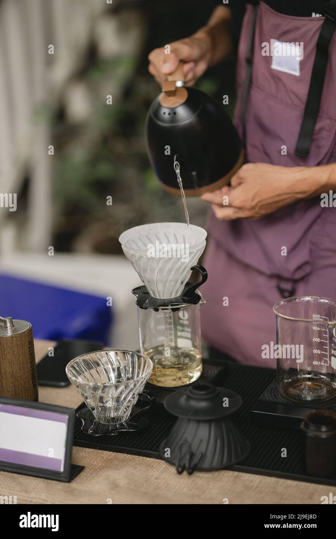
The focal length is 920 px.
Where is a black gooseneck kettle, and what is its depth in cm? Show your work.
Position in the image: (191, 139)
Endpoints: (168, 76), (212, 190)
Apparent size = √((212 − 168)² + (190 − 76)²) = 122 px
Real size ≈ 17.0 cm
Distance from the camera = focal length × real size ÷ apparent size = 920 × 17.0 ÷ 122 = 128.2 cm
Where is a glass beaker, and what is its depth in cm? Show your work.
Position in the image: (172, 342)
Endpoints: (168, 307), (176, 386)
Apparent size = √((176 − 168)² + (386 − 307)²) = 79 px
Real size ≈ 10.5 cm
Distance from the camera = focal length × real size ÷ apparent size = 920 × 10.5 ÷ 79 = 122.3 cm
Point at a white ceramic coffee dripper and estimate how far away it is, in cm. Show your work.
Position in the image: (163, 255)
Endpoints: (128, 258), (203, 249)
Apparent size = √((203 − 128)² + (258 − 249)²) = 76 px
Real size ≈ 9.5 cm
Distance from the camera = focal length × real size ÷ apparent size = 920 × 9.5 ÷ 76 = 115.0 cm
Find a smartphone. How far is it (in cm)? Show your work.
Position in the image: (61, 360)
Endpoints: (37, 381), (92, 341)
Apparent size = √((92 − 37)² + (381 − 341)²) = 68 px
Real size ≈ 10.1 cm
Distance from the camera = focal length × real size ÷ apparent size = 920 × 10.1 ÷ 68 = 136.6 cm
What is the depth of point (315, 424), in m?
1.04
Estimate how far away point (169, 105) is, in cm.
124.5
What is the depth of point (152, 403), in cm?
117.1
